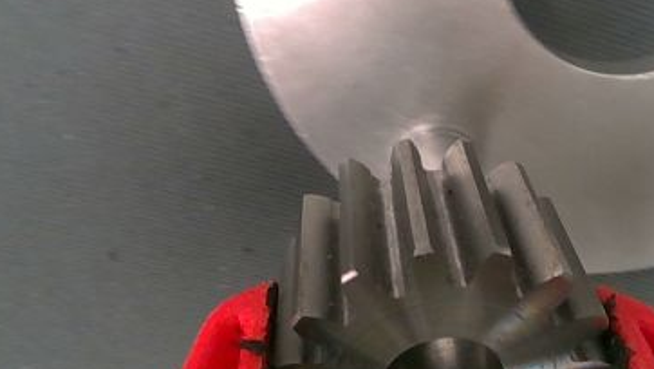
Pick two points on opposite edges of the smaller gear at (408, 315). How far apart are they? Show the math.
Real size ≈ 3.9 cm
Edges: (277, 315), (606, 315)
Size in pixels = 606 - 277 = 329 px
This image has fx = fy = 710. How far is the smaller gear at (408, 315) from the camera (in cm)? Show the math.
Depth = focal length * real size / size in pixels = 710 * 3.9 / 329 = 8.4 cm
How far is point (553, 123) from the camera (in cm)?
13.4
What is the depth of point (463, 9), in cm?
12.4
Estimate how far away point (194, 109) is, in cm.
13.8
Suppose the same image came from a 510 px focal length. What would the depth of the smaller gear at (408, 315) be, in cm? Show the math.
Depth = focal length * real size / size in pixels = 510 * 3.9 / 329 = 6.0 cm
